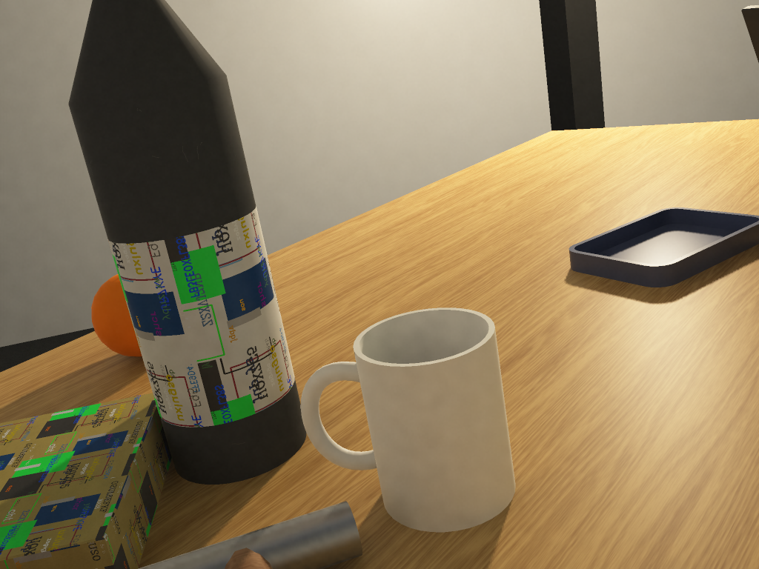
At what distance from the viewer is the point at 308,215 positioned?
3413mm

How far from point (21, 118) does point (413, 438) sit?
10.543 ft

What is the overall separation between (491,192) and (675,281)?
0.469 metres

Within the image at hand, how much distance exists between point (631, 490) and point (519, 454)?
6.9 centimetres

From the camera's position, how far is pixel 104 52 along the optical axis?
0.393 metres

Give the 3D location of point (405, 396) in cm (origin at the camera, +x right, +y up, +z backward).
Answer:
(1.2, -5.3, -36.0)

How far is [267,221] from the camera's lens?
11.132 feet

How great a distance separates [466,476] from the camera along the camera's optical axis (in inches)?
14.66

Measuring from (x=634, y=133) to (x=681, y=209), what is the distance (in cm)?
59.0

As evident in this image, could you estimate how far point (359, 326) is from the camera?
67.0 centimetres

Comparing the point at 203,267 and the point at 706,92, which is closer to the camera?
the point at 203,267

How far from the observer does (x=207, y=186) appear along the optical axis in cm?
41.2

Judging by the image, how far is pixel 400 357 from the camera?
1.387 feet

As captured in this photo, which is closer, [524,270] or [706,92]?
[524,270]

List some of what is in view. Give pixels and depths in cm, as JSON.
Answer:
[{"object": "mug", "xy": [427, 417], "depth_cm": 36.1}]

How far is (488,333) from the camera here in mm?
373

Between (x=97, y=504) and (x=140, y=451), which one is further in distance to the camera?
(x=140, y=451)

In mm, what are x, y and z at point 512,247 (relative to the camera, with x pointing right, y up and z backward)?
(143, 40, -816)
